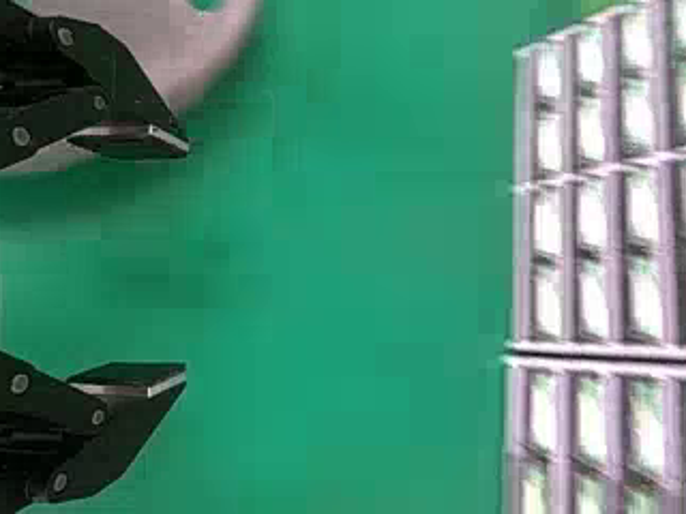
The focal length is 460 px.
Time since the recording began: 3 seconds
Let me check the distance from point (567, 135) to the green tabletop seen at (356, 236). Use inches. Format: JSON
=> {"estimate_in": 9.9}
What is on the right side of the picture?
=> It is a pale purplish-grey grid-like structure with rows of bright openings, resembling a rack or crate.
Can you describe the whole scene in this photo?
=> Two black gripper fingers reach in from the left over a plain green surface. A pale, rounded object sits in the upper left, and a light purplish-grey grid with bright white openings runs along the right side. The image is somewhat blurry.
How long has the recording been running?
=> 3 seconds
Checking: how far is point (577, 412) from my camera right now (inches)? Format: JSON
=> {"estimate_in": 14.4}
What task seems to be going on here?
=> A gripper with open jaws is moving over a work surface, but it isn't clear what it is about to do.
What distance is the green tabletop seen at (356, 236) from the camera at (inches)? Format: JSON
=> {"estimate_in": 13.0}
